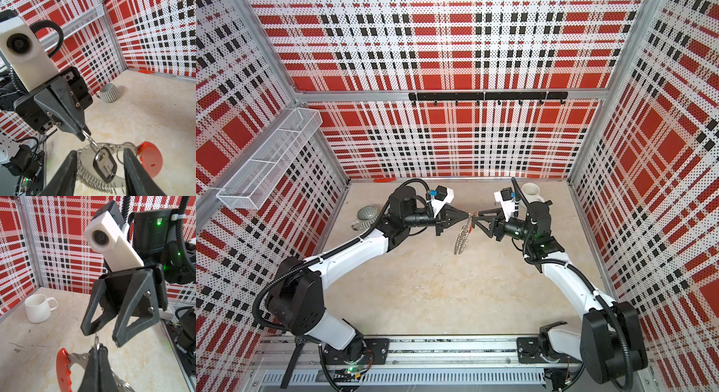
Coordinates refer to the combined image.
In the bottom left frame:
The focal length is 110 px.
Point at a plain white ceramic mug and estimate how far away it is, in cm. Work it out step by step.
Location: (37, 308)
Opposite edges: (39, 294), (43, 321)
Span in pixels = √((43 − 39)² + (321 − 294)²) = 27 px
Real span ≈ 11.3 cm
Depth = focal length × real span ÷ span in pixels = 110 × 11.3 ÷ 27 = 46.0 cm
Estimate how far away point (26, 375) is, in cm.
32.1
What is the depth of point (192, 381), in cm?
34.0
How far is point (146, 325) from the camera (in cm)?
13.0
